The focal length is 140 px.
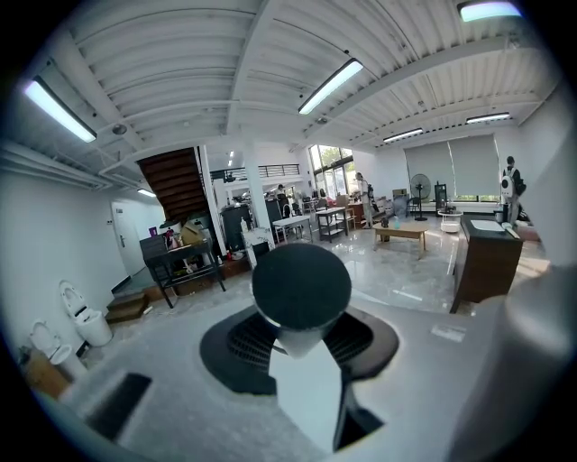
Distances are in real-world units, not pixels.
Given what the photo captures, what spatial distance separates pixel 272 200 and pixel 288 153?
14.679ft

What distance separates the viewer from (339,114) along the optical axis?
205.5 cm

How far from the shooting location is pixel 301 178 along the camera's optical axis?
22.006 feet

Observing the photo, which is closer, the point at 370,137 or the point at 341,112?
the point at 341,112

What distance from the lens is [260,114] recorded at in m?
2.029

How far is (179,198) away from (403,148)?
7.816 metres

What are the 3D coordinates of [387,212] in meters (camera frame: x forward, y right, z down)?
(4.742, 3.731, -0.651)

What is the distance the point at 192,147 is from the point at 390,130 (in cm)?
523.4

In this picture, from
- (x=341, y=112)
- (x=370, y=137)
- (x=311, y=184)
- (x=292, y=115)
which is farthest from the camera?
(x=311, y=184)

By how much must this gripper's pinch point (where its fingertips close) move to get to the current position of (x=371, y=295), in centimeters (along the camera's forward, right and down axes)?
(122.6, 89.4, 70.8)

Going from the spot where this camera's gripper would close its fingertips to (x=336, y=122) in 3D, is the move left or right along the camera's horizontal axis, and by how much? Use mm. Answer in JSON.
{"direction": "right", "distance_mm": 1034}

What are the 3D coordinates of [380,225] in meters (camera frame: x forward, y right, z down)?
(2.322, 1.670, -0.072)

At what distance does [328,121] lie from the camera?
2.249 metres

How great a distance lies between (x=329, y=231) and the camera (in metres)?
3.296

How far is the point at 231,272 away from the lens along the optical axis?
7.888 ft

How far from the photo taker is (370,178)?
17.688ft

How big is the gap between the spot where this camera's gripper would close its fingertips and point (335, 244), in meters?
3.188

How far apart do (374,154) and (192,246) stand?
689.8 centimetres

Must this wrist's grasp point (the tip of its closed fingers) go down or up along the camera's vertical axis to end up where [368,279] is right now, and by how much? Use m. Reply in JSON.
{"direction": "down", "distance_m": 0.626}

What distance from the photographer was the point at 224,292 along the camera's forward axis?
1919 mm

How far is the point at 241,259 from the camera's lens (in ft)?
8.143

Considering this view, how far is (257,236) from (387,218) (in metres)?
2.284

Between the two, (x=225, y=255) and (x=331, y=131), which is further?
(x=331, y=131)

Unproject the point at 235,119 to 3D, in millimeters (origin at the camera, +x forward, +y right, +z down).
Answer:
(2004, -1054, -2023)

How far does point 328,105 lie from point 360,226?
10.994ft

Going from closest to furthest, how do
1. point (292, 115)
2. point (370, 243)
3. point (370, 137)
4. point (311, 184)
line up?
point (292, 115) → point (370, 243) → point (370, 137) → point (311, 184)

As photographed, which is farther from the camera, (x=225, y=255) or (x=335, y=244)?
(x=335, y=244)
